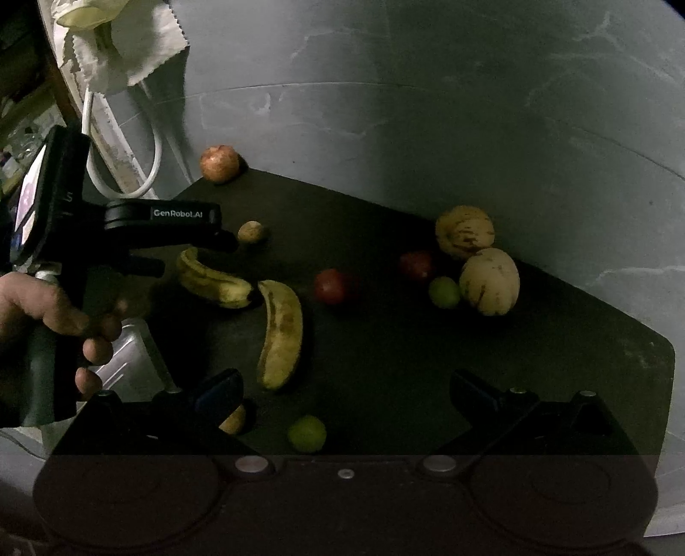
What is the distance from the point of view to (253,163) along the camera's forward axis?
1.509 ft

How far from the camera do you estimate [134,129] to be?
1.729 feet

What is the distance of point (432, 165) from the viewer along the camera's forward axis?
10.81 inches

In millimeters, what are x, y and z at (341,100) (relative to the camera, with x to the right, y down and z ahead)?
(-7, -196, 279)

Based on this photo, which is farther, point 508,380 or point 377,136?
point 377,136

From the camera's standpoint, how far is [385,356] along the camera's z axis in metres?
0.239

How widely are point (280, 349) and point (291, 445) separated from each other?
0.231ft

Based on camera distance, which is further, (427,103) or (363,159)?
(363,159)

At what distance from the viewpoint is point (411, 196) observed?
32.0 centimetres

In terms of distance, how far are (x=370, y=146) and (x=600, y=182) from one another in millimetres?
221

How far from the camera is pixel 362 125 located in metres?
0.288

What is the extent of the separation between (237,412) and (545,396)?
0.224 metres

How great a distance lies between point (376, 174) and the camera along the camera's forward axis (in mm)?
328

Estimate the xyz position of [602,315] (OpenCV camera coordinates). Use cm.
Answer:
(23.0, 1.9, 22.2)

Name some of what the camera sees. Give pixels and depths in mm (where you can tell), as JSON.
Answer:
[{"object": "clear plastic container", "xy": [128, 359]}, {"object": "green lime", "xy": [306, 433], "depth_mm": 191}]

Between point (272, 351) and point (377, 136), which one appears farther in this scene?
point (377, 136)

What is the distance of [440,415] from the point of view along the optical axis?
0.204m

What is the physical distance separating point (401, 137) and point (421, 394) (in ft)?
0.742
